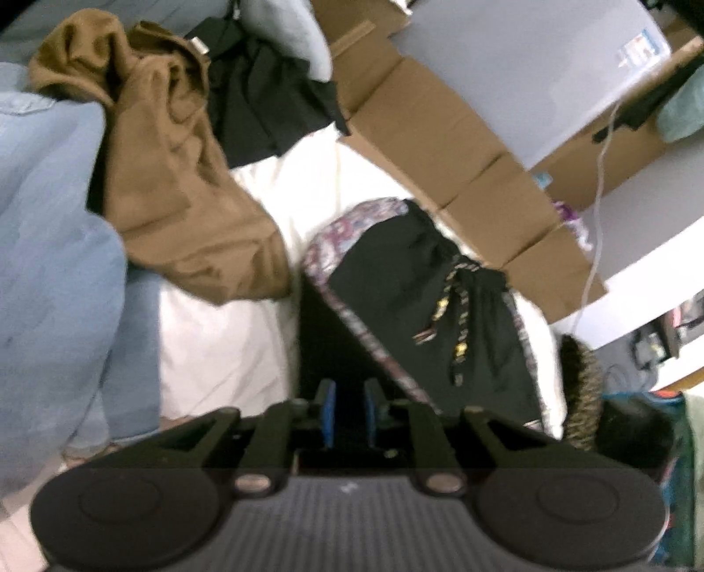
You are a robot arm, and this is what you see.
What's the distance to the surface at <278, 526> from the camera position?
~45 millimetres
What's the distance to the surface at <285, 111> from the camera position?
~359 millimetres
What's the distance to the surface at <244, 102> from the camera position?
~329 millimetres
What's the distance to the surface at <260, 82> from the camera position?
~335 millimetres
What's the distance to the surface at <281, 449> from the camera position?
~71 millimetres
